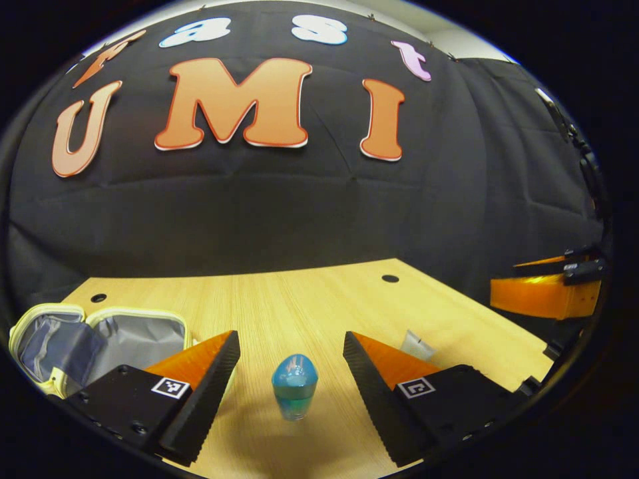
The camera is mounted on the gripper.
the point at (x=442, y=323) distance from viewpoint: 43.5 centimeters
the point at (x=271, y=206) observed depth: 54.8 centimeters
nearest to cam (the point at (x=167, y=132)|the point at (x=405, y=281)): The point at (x=167, y=132)
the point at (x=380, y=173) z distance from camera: 60.7 centimeters
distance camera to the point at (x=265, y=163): 49.1 centimeters
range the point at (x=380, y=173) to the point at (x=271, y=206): 34.6 centimeters
